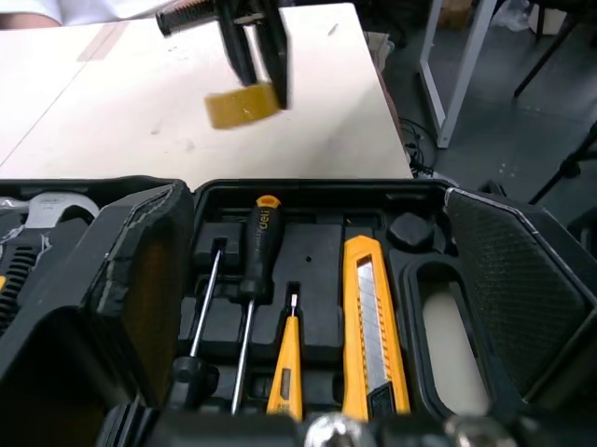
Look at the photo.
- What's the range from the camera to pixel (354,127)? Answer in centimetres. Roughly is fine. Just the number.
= 37
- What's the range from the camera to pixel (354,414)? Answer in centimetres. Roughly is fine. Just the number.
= 17
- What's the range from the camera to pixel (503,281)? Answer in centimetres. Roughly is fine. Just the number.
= 7
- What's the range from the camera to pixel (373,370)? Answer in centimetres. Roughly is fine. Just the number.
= 18
